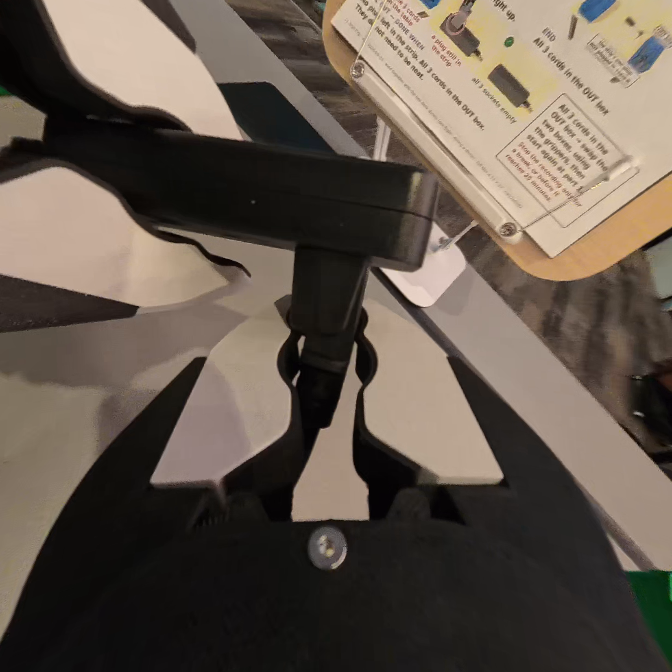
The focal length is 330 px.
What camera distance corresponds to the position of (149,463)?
0.07 m

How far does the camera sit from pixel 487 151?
0.27 meters

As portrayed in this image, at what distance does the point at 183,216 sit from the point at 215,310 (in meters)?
0.19

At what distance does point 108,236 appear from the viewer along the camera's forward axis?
0.08 metres

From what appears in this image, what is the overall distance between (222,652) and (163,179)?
10.0cm

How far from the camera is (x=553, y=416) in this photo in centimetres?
42.4

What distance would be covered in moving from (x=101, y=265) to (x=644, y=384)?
2773mm

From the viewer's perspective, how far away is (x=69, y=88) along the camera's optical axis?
0.242 feet

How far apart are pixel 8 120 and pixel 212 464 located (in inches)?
14.60

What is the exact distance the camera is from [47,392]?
20.0 centimetres

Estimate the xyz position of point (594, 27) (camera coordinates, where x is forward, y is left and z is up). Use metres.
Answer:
(0.223, -0.182, 0.219)

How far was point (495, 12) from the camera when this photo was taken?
0.24 metres

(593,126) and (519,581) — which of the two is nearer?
(519,581)

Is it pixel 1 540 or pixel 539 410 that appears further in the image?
pixel 539 410

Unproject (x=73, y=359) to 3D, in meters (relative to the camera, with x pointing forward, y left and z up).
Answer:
(0.212, 0.172, -0.015)

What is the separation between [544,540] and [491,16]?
1.135ft

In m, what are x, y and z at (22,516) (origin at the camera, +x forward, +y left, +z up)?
(0.174, 0.164, -0.094)

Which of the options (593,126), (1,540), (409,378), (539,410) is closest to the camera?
(409,378)

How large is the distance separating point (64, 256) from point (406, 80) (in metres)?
0.31

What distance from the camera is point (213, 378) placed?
0.09 meters

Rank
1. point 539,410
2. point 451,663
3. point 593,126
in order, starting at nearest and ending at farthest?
1. point 451,663
2. point 593,126
3. point 539,410

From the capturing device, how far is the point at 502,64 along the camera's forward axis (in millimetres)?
248
